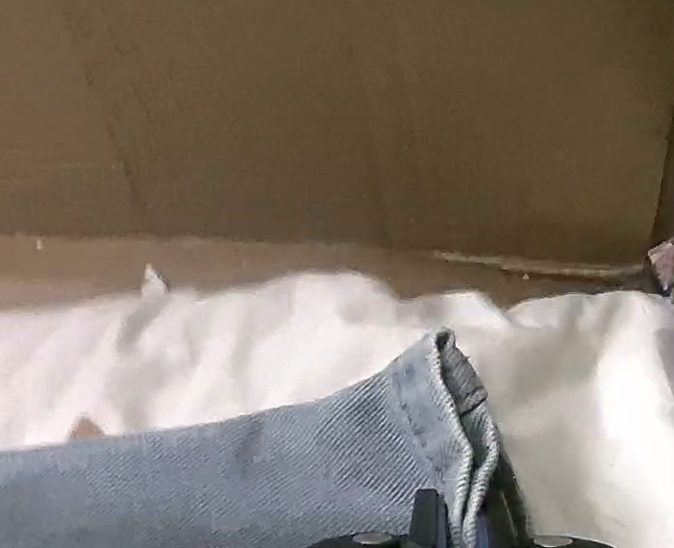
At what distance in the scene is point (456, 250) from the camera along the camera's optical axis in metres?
0.274

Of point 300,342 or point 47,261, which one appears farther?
point 47,261

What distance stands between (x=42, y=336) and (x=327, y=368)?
129 millimetres

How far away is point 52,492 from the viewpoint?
17.6cm

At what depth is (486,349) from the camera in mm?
211

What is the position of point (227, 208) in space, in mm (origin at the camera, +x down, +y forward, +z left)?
(-27, 294, 46)

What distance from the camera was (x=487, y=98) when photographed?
0.734 ft

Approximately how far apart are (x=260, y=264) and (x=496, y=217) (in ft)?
0.328

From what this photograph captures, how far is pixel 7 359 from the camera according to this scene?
0.272m

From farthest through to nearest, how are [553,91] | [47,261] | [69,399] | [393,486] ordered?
[47,261], [69,399], [553,91], [393,486]

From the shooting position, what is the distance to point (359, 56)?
22.8cm

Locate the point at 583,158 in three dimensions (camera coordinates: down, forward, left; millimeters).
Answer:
(-40, 228, -81)

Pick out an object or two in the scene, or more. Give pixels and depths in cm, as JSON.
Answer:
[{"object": "white sheet", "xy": [136, 349], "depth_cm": 25.6}]

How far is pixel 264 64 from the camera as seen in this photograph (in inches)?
9.49

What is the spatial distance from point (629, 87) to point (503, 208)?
0.220 feet

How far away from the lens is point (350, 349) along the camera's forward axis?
0.740ft

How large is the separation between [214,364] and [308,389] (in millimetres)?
37

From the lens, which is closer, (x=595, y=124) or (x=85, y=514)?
(x=85, y=514)
